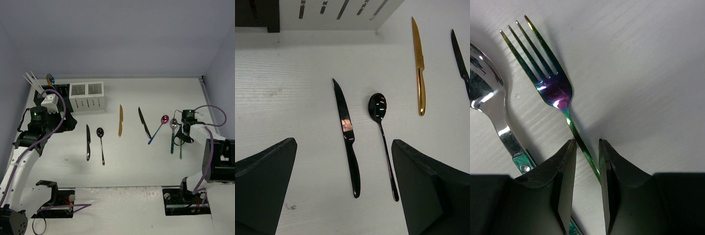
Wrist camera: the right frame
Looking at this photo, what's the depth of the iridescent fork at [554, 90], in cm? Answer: 13.5 centimetres.
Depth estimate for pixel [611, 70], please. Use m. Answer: 0.134 metres.
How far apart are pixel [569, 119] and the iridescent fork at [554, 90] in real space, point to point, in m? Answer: 0.024 metres.
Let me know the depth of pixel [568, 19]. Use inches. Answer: 4.9 inches.
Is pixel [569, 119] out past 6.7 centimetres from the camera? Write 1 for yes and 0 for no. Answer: 1
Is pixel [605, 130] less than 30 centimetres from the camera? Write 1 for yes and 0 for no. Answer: 1
